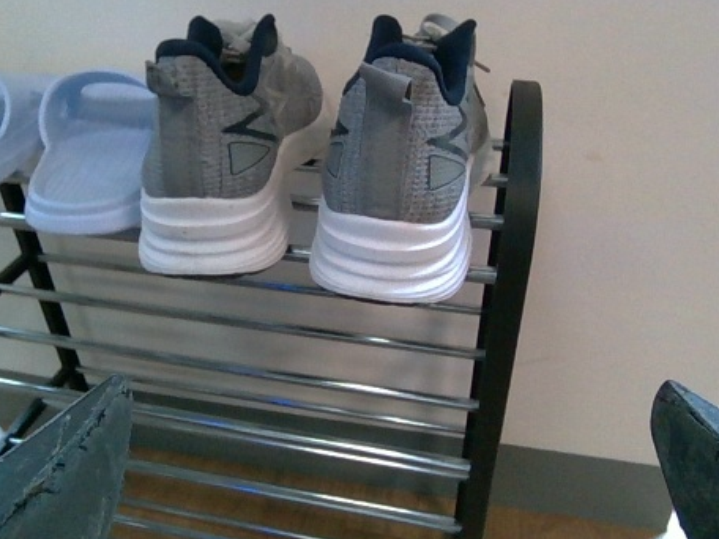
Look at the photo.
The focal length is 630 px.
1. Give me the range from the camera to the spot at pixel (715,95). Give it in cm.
Estimated at 50.0 centimetres.
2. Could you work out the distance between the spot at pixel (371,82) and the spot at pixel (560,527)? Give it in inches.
Looks like 28.0 inches.
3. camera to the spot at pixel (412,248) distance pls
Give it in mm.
Depth: 313 millimetres.
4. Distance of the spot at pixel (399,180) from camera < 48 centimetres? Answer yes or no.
yes
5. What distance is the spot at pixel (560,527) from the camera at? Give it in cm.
81.1 centimetres from the camera.
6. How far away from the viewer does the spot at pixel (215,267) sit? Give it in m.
Its depth is about 0.346 metres.
